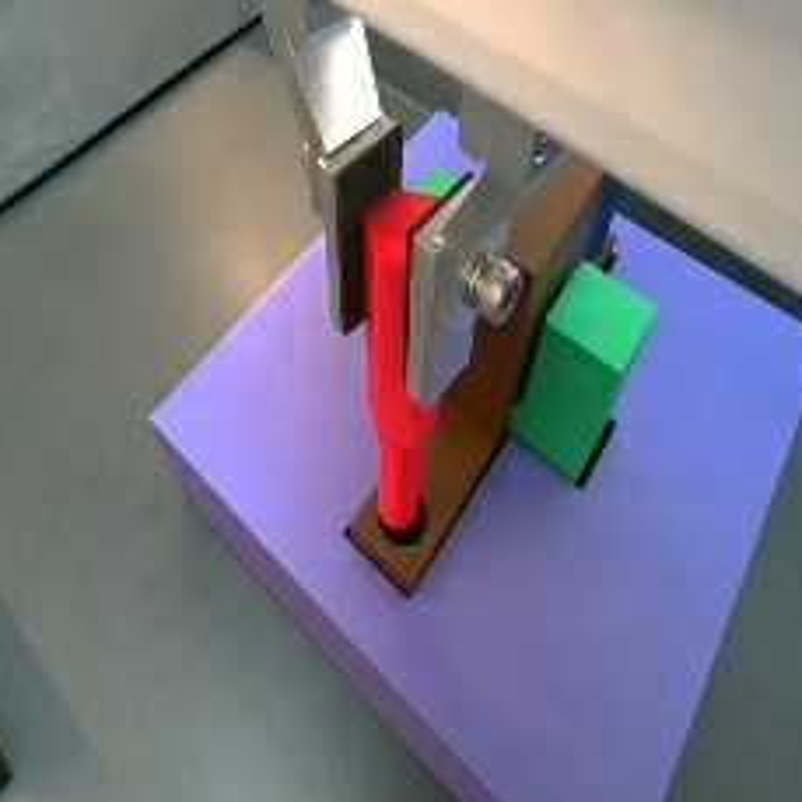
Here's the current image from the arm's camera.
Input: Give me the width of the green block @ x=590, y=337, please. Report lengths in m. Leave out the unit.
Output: 0.030
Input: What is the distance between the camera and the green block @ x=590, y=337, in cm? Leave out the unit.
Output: 19.2
